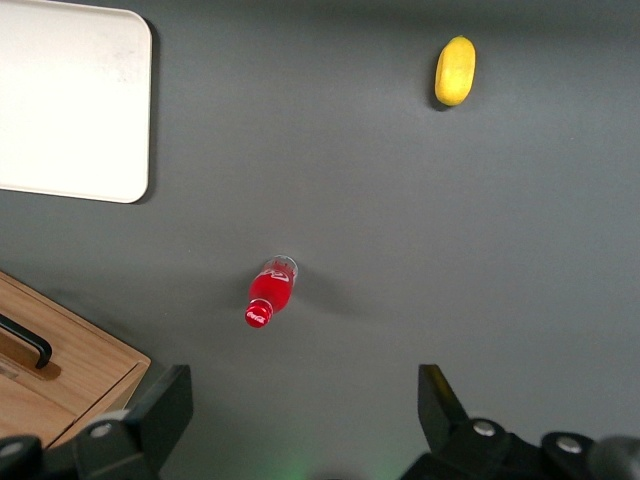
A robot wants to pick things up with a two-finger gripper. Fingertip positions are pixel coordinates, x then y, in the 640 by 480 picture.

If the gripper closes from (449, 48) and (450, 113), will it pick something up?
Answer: No

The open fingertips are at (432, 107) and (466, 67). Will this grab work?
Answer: No

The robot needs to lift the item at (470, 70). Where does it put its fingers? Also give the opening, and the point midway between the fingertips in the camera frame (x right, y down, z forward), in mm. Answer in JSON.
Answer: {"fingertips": [[428, 69], [474, 77]], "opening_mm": 67, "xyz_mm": [180, -237, 543]}

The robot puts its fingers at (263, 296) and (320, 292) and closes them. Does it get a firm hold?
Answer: No

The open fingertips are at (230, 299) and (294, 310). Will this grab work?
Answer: Yes

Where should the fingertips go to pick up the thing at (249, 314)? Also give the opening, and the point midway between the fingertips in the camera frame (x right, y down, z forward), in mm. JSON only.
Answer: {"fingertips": [[236, 287], [290, 320]], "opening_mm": 74, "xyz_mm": [-72, 74, 450]}

